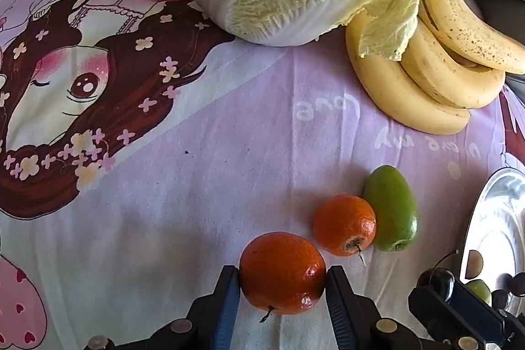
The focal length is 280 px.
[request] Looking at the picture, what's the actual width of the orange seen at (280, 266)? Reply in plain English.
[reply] 36mm wide.
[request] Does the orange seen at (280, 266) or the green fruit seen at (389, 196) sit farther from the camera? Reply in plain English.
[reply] The green fruit is the more distant one.
